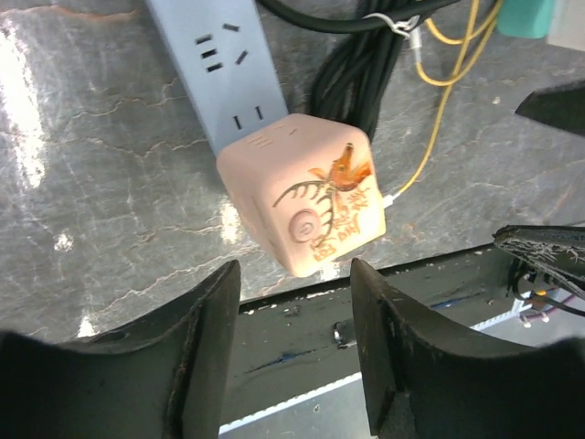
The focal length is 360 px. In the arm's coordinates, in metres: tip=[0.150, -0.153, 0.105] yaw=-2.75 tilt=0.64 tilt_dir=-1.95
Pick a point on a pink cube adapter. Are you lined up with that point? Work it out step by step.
Pink cube adapter: at (306, 206)
Where the gripper would land if it went straight down: (284, 255)
Gap right in the picture ≈ 0.010 m
Gap up in the picture ≈ 0.022 m
Picture right, in the arm's axes = (cos(yaw), sin(yaw)) = (cos(-2.75), sin(-2.75)) = (-0.924, -0.382)
Picture up, in the arm's axes = (-sin(yaw), cos(yaw)) = (0.382, -0.924)
Move = gap right × picture right + gap up × picture up = 0.010 × (-0.924, -0.382) + 0.022 × (0.382, -0.924) = (-0.001, -0.024) m
Goal = tip + move = (0.150, -0.153) + (-0.001, -0.024) = (0.149, -0.177) m
Length of the move = √((-0.001)² + (-0.024)²) = 0.024 m
Lined up (within 0.02 m)? 0.024 ≥ 0.02, so no
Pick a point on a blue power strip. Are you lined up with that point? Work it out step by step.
Blue power strip: at (215, 64)
Where the gripper would land if it went straight down: (284, 255)
Gap right in the picture ≈ -0.007 m
Gap up in the picture ≈ 0.077 m
Picture right, in the arm's axes = (cos(yaw), sin(yaw)) = (cos(-2.75), sin(-2.75)) = (-0.924, -0.382)
Picture up, in the arm's axes = (-sin(yaw), cos(yaw)) = (0.382, -0.924)
Move = gap right × picture right + gap up × picture up = -0.007 × (-0.924, -0.382) + 0.077 × (0.382, -0.924) = (0.036, -0.068) m
Goal = tip + move = (0.150, -0.153) + (0.036, -0.068) = (0.186, -0.221) m
Length of the move = √(0.036² + (-0.068)²) = 0.077 m
Lined up (within 0.02 m)? 0.077 ≥ 0.02, so no
